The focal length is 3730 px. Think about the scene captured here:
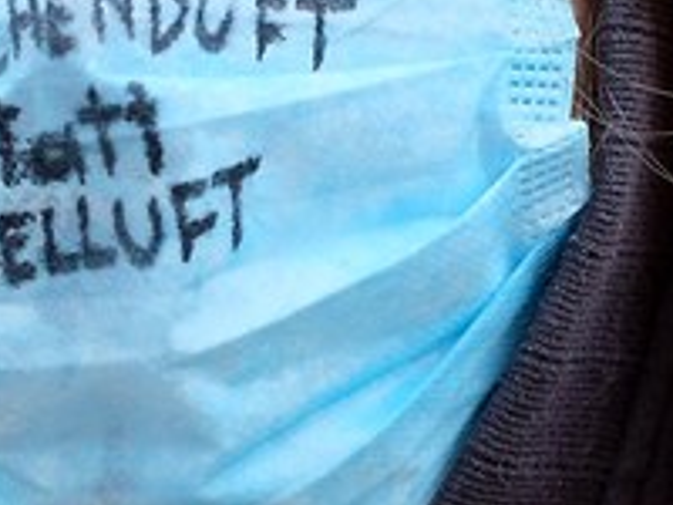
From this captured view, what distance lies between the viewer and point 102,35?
240cm

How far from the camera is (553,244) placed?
245cm

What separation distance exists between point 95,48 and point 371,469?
0.32 m

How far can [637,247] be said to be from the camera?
2445 millimetres

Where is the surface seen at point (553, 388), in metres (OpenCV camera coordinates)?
(0.14, 0.09, 2.41)

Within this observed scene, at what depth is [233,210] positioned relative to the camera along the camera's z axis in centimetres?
239

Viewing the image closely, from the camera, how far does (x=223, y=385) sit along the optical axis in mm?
2374

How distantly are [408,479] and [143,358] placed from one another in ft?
0.64

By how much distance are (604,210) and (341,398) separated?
8.3 inches

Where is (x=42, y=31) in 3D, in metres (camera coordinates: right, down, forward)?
(-0.19, -0.14, 2.40)

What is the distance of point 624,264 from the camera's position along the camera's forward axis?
95.7 inches

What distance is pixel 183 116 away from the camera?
2384 millimetres

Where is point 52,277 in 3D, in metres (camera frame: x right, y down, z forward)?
(-0.18, 0.02, 2.38)

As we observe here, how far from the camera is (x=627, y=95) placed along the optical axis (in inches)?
96.6

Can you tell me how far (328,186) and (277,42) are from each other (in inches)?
4.0

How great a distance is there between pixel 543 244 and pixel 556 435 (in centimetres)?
13

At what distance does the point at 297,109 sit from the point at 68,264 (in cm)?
18

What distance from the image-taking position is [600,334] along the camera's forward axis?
95.2 inches
